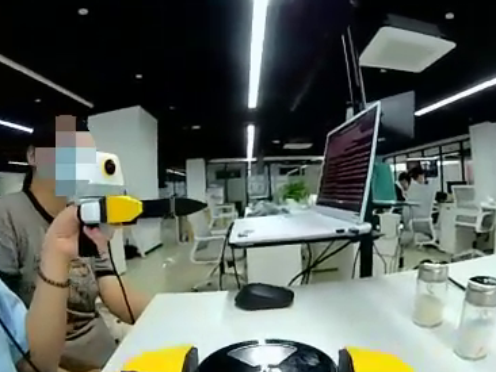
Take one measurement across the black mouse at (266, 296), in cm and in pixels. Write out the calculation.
Actual size ≈ 9.5 cm
Endpoints: (236, 296), (293, 296)
Apparent size = 293 - 236 = 57 px
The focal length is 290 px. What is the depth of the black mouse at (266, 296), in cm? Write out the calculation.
Distance = focal length · actual size / apparent size = 290 · 9.5 / 57 = 48.3 cm
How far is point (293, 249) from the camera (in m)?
2.016
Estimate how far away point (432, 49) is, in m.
2.286
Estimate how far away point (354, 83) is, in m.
0.657
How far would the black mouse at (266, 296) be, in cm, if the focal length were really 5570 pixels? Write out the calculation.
Distance = focal length · actual size / apparent size = 5570 · 9.5 / 57 = 928.3 cm
